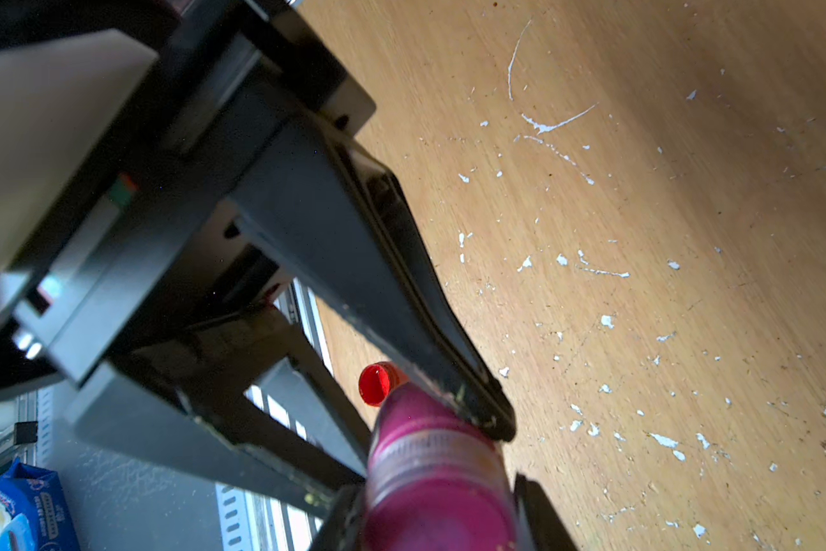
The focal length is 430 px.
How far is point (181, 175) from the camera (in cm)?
7.9
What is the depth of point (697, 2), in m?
0.29
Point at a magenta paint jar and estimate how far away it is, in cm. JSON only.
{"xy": [440, 511], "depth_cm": 7.9}
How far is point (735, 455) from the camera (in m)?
0.24
